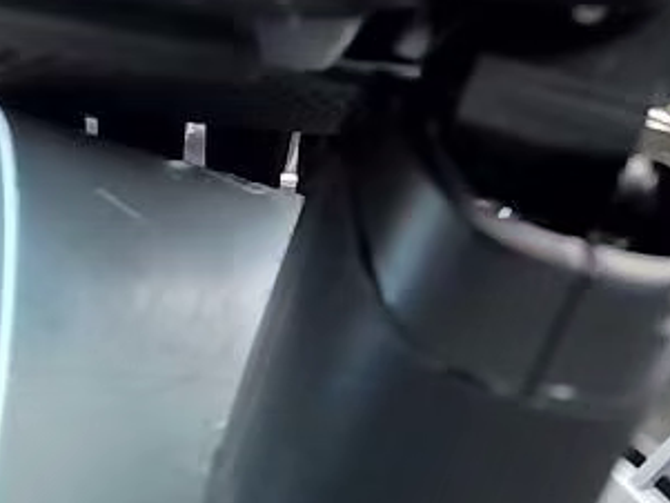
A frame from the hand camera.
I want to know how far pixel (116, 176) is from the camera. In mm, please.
88 mm
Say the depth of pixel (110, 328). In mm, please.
78 mm
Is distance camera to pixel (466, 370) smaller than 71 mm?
yes
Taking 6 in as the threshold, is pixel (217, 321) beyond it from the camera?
no
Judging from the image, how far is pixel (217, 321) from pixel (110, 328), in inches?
0.6 in
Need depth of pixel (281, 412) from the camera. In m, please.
0.066 m
